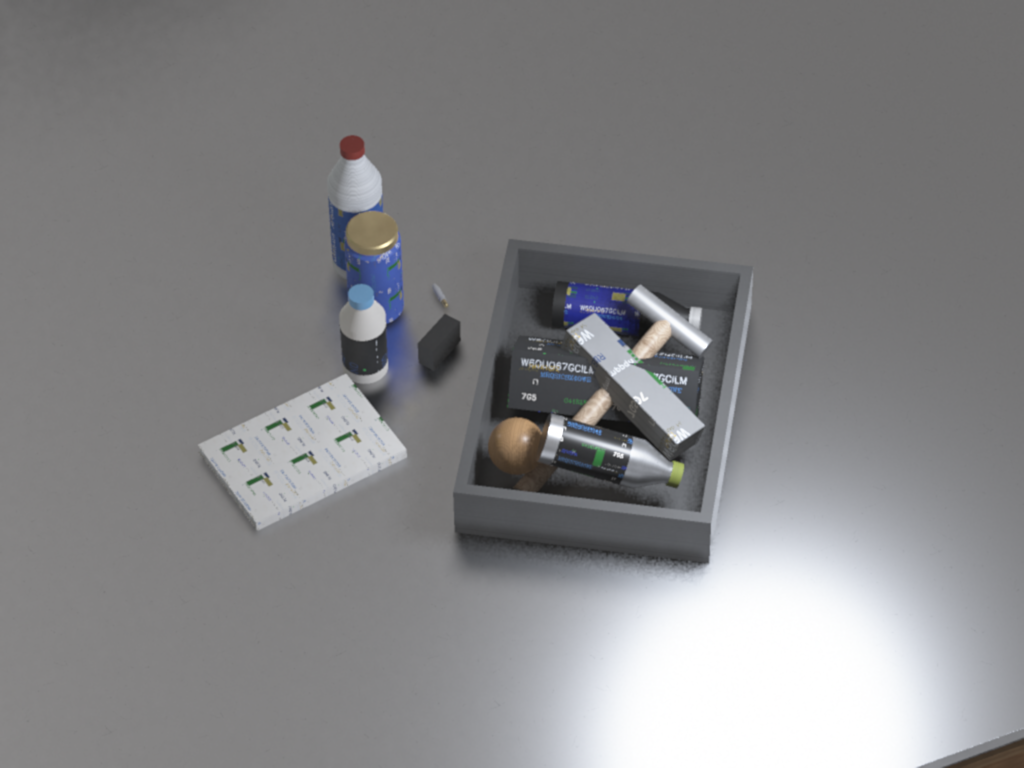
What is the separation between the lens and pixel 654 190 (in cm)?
486.0

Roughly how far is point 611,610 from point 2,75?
3.825 feet

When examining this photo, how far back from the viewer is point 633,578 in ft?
14.645

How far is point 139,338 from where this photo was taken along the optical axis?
15.451 ft

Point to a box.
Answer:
(634, 388)

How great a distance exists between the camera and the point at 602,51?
5020mm

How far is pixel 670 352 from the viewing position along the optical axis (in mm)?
4682

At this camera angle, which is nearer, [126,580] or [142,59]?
[126,580]

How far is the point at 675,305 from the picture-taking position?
4.669 metres

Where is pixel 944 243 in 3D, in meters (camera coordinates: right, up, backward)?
(0.537, 0.175, -4.796)

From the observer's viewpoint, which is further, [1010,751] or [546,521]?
[546,521]

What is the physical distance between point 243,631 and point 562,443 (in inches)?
16.70

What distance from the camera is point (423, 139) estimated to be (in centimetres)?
492.1

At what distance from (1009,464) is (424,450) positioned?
693 millimetres

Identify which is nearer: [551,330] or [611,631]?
[611,631]

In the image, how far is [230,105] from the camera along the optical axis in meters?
4.964

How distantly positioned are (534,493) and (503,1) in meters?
0.892

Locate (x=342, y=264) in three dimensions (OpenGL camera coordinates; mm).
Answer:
(-209, 147, -4751)
